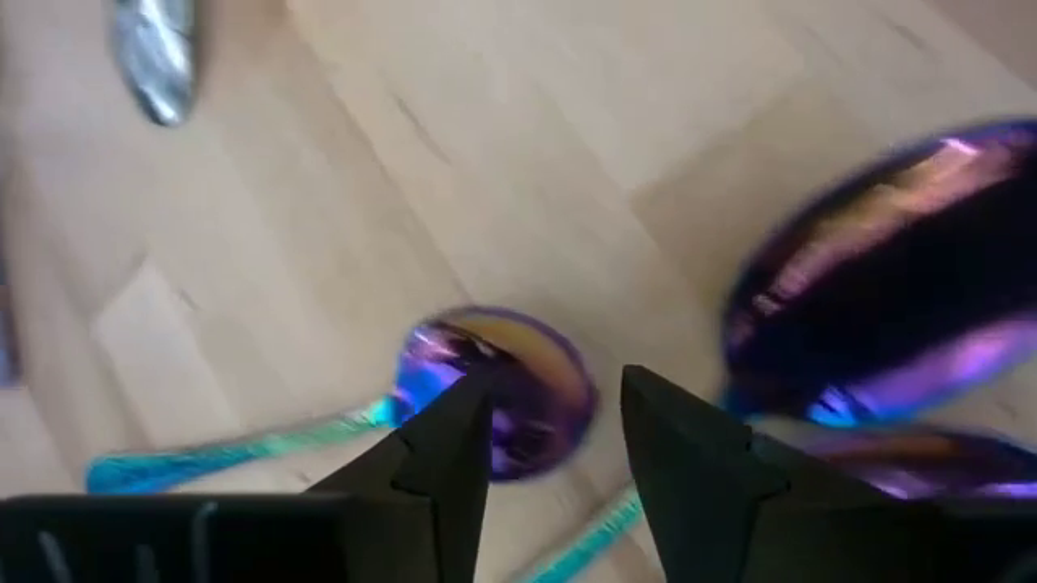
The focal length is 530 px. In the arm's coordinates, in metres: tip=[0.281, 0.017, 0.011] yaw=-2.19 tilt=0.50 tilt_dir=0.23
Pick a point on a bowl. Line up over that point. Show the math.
Bowl: pixel (506, 386)
Where the gripper would land: (590, 367)
Offset right in the image ~ -0.013 m
Offset up in the image ~ -0.002 m
Image right, in the arm's axes = (cos(yaw), sin(yaw)) = (cos(-2.19), sin(-2.19)) = (-0.580, -0.814)
Image up, in the arm's axes = (-sin(yaw), cos(yaw)) = (0.814, -0.580)
Move = offset right * image right + offset up * image up = -0.013 * (-0.580, -0.814) + (-0.002) * (0.814, -0.580) = (0.006, 0.012) m
Goal = tip + move = (0.281, 0.017) + (0.006, 0.012) = (0.287, 0.029) m
Distance to move = sqrt(0.006**2 + 0.012**2) = 0.013 m
Already lined up (within 0.02 m)? 0.013 < 0.02, so yes
